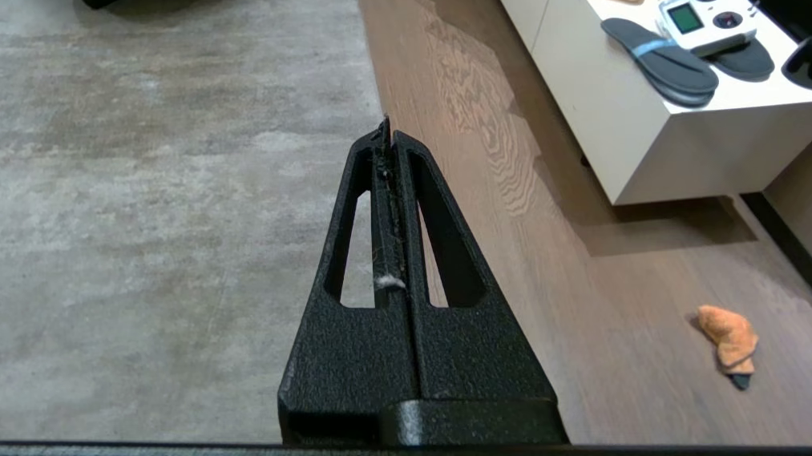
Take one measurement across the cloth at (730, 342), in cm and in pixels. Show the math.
Actual span ≈ 8.7 cm
Endpoints: (715, 351), (754, 331)
Span in pixels = √((754 - 715)² + (351 - 331)²) = 44 px
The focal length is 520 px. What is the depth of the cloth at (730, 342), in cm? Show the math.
Depth = focal length × actual span / span in pixels = 520 × 8.7 / 44 = 102.8 cm
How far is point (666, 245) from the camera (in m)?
1.270
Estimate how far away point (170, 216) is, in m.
1.316
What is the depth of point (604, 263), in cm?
123.9
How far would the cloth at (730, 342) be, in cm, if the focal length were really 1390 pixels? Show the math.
Depth = focal length × actual span / span in pixels = 1390 × 8.7 / 44 = 274.8 cm
